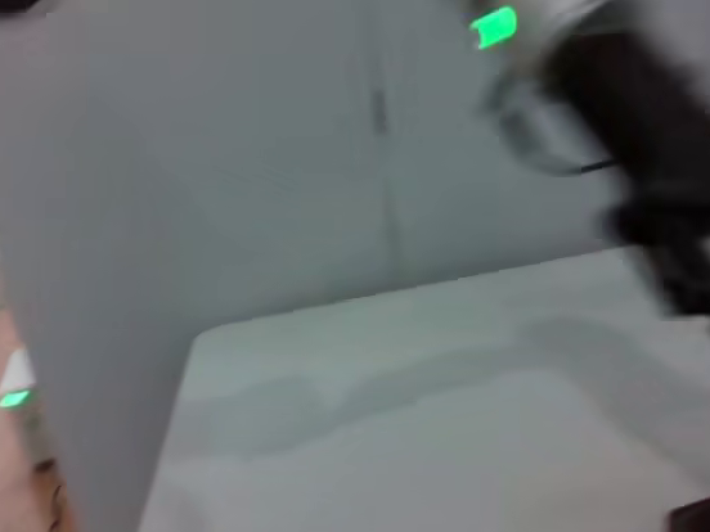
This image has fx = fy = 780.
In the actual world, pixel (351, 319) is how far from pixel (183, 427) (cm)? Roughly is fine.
20

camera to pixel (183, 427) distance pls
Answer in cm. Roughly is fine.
56

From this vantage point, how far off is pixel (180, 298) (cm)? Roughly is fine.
75

